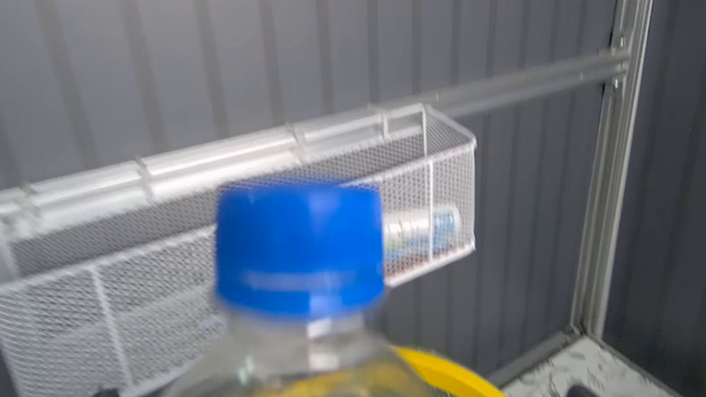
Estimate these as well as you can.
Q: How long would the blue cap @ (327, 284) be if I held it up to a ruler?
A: about 35 mm
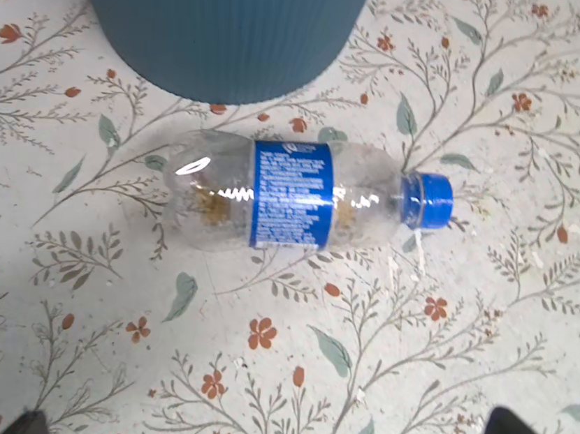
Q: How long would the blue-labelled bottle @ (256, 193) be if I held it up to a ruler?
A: about 153 mm
